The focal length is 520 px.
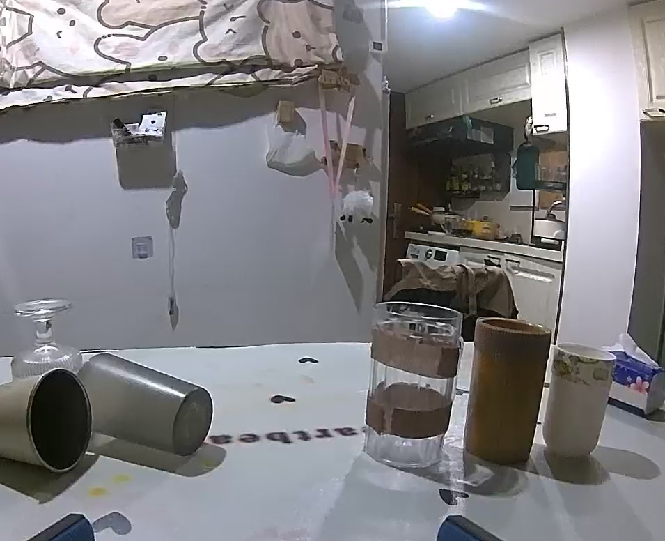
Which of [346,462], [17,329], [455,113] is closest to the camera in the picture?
[346,462]

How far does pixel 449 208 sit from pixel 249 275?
2.693 m

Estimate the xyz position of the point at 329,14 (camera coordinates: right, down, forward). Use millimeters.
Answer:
(13, -709, 1305)

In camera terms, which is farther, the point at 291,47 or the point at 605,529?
the point at 291,47

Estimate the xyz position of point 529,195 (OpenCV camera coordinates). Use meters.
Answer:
(1.201, -0.505, 3.026)

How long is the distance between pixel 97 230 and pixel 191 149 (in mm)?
316

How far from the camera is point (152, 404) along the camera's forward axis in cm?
38.5

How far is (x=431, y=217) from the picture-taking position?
3546mm

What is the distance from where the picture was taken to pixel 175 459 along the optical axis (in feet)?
1.277

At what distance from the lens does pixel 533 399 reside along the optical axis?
0.425m

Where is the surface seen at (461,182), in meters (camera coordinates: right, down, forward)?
(0.935, -0.668, 3.694)

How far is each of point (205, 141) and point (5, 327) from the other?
28.05 inches

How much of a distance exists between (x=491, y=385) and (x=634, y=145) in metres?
1.770

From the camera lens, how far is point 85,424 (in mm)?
381

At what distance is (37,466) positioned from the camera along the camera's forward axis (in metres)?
0.349

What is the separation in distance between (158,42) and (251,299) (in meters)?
0.735

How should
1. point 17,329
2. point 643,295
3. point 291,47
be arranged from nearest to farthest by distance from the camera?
point 17,329 → point 291,47 → point 643,295

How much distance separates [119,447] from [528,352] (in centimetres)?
36.0

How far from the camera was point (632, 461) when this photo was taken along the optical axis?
434 mm

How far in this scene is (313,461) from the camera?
406 mm

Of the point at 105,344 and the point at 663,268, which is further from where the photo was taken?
the point at 663,268

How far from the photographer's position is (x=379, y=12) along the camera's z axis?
4.632 feet

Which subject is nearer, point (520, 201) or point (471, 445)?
point (471, 445)
